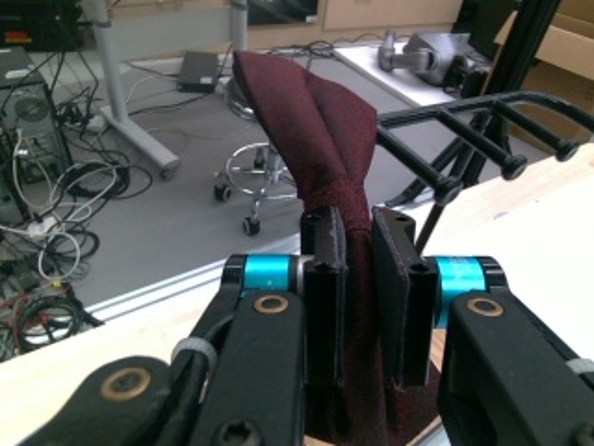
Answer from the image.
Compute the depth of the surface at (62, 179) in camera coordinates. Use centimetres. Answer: 139.0 centimetres
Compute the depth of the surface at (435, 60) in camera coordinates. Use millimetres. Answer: 2221 millimetres
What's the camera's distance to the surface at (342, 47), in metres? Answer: 2.694 metres
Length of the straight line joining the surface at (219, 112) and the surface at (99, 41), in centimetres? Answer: 59.9 centimetres
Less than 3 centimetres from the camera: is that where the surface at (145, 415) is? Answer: no
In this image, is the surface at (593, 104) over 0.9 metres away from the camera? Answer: yes
